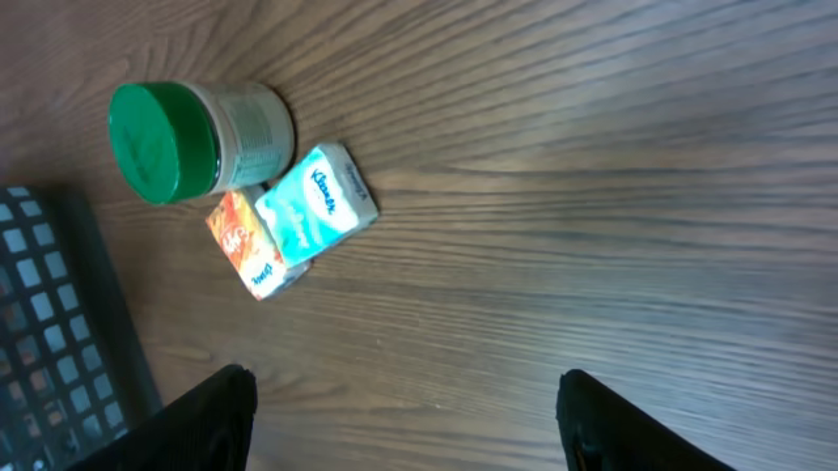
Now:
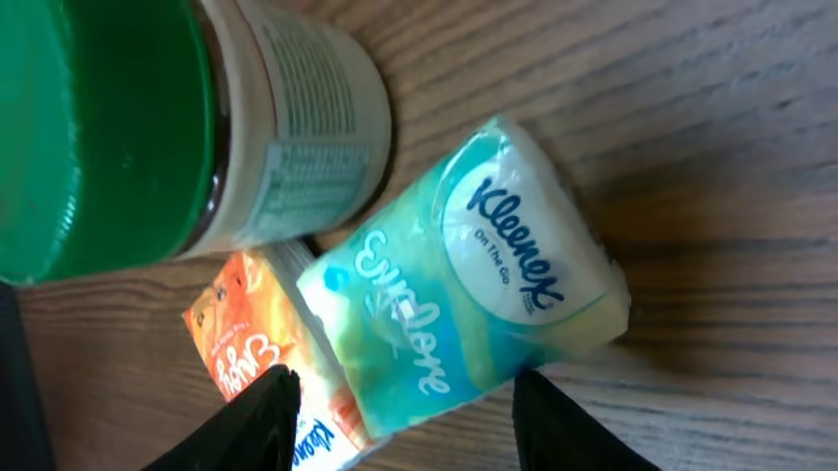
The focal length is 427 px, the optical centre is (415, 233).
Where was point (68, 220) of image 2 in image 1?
[175, 186]
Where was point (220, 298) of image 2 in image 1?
[223, 211]
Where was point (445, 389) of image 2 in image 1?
[308, 245]
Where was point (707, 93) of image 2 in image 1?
[398, 135]
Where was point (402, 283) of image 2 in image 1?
[291, 205]
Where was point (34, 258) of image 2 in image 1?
[163, 196]
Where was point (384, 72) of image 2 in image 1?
[290, 108]
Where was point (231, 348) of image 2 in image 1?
[228, 233]
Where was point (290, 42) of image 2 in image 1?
[241, 113]
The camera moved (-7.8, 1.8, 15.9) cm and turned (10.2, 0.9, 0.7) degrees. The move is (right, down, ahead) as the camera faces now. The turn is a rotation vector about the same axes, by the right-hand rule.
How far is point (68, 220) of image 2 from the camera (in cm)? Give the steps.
Same point in image 1: (175, 186)
Lens distortion: small
Without the rotation = (175, 186) rotated by (-10.2, -0.9, -0.7) degrees = (167, 265)
Disparity in x = 167 - 68 = 99 px
Pixels from centre = 167 - 415 = -248 px
Depth = (focal length × move right - pixels from centre × move ahead) / disparity = (427 × (-7.8) - (-248) × 15.9) / 99 = (-3330.6 - (-3943.2)) / 99 = 612.6 / 99 = 6.2 cm
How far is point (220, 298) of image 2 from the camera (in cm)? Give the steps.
Same point in image 1: (223, 211)
Lens distortion: small
Without the rotation = (223, 211) rotated by (-10.2, -0.9, -0.7) degrees = (214, 290)
Disparity in y = 290 - 298 = -8 px, too small to triangulate
Estimated depth ≈ 13.8 cm
